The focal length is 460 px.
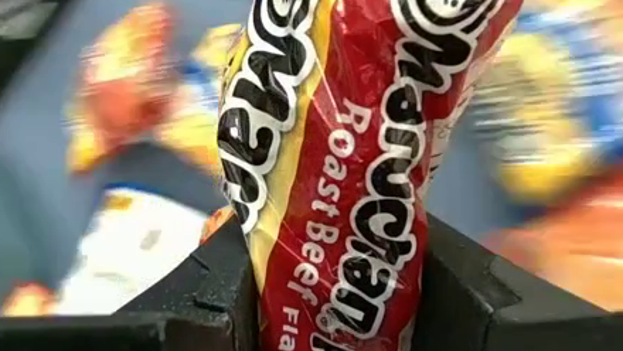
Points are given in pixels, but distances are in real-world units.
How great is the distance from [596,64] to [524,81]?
0.104 feet

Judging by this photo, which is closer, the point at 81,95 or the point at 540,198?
the point at 540,198

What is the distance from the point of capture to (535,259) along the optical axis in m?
0.201

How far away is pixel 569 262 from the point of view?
0.192 m

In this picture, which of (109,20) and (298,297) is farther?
(109,20)

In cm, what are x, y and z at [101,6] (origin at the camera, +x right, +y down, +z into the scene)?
(-22.4, -18.0, 46.9)

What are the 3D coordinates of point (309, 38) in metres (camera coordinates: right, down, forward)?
(0.000, -0.020, 0.066)

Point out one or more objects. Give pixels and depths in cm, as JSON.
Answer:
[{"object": "red packet", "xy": [361, 105], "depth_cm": 6.6}]

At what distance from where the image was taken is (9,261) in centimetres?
35.4

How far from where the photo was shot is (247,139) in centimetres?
7.3

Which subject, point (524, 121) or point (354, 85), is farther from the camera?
point (524, 121)

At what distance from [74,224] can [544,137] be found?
34.2 centimetres

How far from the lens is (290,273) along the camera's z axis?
0.073 metres

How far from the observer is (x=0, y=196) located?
42.6 cm

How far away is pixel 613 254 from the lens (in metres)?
0.184

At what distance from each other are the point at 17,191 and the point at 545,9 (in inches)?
17.53

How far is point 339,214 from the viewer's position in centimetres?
7.0

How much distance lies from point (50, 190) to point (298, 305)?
1.297 feet
